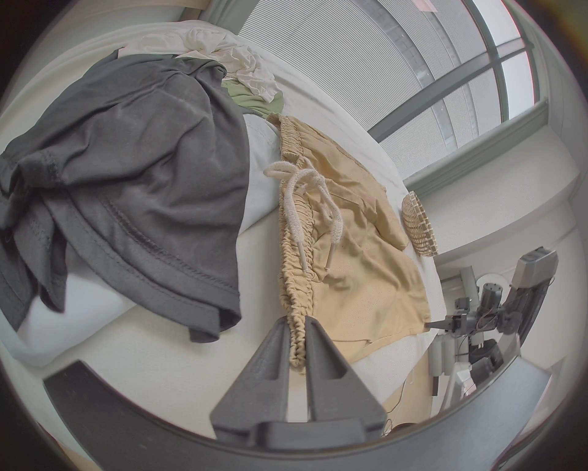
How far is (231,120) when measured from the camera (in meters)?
0.124

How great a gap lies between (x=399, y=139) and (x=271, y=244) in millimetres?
1704

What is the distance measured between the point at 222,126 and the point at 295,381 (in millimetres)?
241

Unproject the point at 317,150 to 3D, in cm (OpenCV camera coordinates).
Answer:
(3.1, -10.9, 18.9)

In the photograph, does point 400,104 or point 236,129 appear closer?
point 236,129

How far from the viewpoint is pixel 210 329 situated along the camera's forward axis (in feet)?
0.259

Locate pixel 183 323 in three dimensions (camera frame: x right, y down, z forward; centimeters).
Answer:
(-6.0, 4.7, 6.9)

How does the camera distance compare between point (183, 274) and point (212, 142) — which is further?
point (212, 142)

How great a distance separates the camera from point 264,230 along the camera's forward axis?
0.518 feet

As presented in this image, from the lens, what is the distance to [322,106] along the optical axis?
1.587 feet

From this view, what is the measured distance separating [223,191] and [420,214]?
58.6 centimetres

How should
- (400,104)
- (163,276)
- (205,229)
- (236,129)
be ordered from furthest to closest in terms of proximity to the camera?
(400,104) > (236,129) > (205,229) > (163,276)

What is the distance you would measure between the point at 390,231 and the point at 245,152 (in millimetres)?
311

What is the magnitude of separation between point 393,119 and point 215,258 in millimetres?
1666

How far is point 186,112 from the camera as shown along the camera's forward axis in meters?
0.092

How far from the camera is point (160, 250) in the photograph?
0.075 meters

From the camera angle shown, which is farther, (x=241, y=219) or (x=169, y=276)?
(x=241, y=219)

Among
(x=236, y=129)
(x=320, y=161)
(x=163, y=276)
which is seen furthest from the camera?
(x=320, y=161)

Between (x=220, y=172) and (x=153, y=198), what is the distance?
0.051m

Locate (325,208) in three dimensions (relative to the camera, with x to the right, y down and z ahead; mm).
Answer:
(29, -24, 141)

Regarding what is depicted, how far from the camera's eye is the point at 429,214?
62.02 inches

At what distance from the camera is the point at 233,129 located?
12.4 centimetres

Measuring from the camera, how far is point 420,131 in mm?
1057
